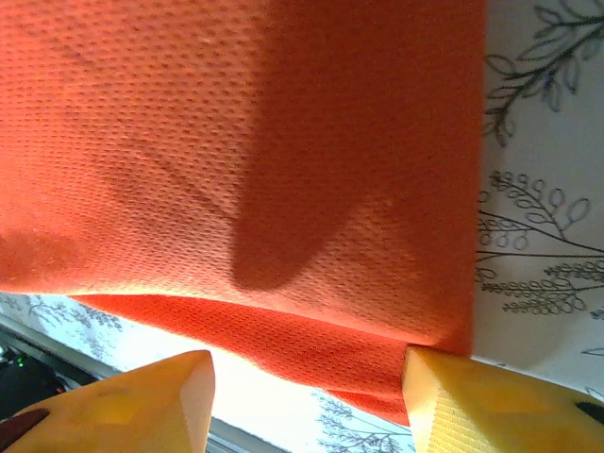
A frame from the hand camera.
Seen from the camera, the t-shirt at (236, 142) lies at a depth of 72 millimetres.
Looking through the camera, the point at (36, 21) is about 71 millimetres away.
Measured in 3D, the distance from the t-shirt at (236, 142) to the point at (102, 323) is 207 millimetres.
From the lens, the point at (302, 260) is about 83 millimetres away.
